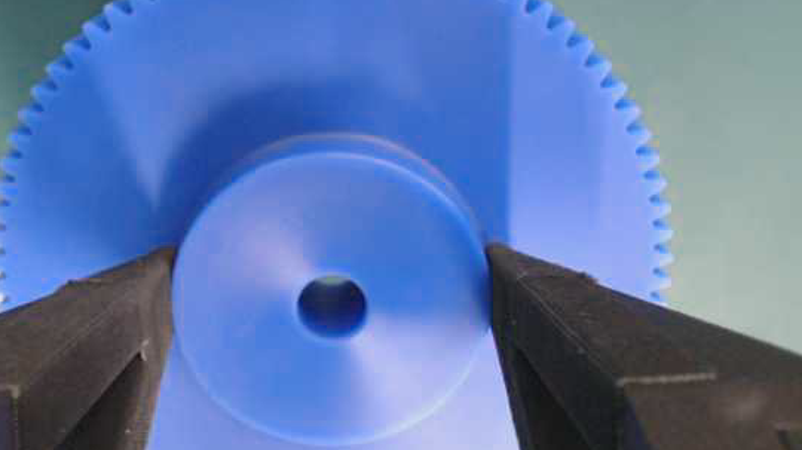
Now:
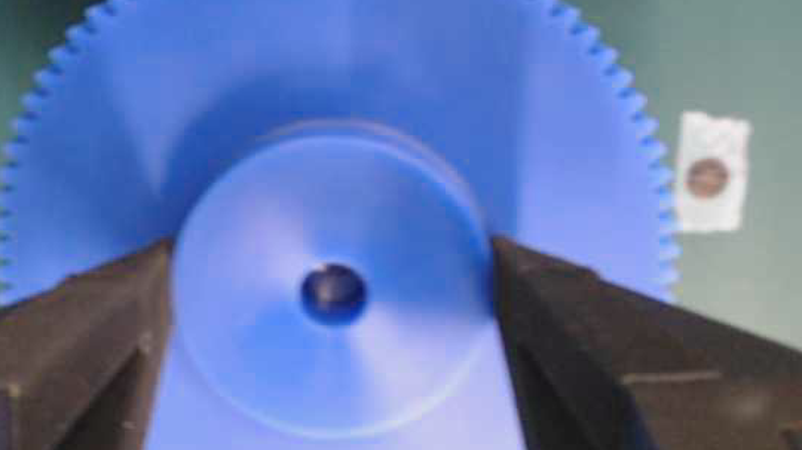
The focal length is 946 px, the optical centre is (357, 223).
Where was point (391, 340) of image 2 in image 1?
moved
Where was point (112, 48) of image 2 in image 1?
moved
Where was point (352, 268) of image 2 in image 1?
moved
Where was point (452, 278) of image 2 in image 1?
moved
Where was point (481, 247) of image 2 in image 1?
moved
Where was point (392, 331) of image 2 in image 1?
moved
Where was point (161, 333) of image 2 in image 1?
moved
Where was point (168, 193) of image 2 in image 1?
moved
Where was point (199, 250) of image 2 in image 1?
moved
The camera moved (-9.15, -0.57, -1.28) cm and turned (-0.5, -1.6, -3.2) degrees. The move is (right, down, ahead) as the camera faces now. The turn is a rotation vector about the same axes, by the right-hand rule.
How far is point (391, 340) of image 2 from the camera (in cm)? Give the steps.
Same point in image 1: it moved, so can't triangulate
Depth by eye: about 16.3 cm
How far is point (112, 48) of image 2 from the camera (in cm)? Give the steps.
Same point in image 1: it moved, so can't triangulate
Depth by eye: about 15.9 cm
